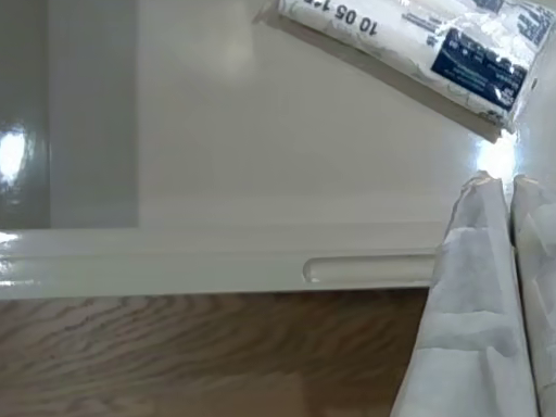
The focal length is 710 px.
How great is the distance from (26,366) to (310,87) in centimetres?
60.1

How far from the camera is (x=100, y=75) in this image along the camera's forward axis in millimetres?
563

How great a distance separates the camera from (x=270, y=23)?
561mm

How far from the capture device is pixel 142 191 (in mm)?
554

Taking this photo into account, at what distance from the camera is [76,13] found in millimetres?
568

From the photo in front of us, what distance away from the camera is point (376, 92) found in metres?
0.55

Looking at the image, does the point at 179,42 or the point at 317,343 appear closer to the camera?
the point at 179,42

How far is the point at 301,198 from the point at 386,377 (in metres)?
0.46

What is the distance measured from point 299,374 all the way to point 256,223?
1.453 ft

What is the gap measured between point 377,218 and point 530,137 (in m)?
0.14

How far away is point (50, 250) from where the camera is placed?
391 millimetres

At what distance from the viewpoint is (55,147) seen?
561 millimetres

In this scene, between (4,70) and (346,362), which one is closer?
(4,70)

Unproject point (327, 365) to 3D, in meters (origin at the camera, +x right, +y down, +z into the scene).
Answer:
(0.065, 0.208, 0.936)

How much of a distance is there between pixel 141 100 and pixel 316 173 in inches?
5.40

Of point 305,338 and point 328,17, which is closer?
point 328,17

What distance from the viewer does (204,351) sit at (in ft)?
3.12

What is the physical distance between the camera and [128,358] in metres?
0.96

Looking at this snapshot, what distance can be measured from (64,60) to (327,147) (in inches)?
7.79

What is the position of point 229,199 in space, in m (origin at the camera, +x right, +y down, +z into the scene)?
(-0.033, -0.006, 0.550)

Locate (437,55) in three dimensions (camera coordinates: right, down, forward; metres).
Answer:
(0.114, -0.110, 0.503)
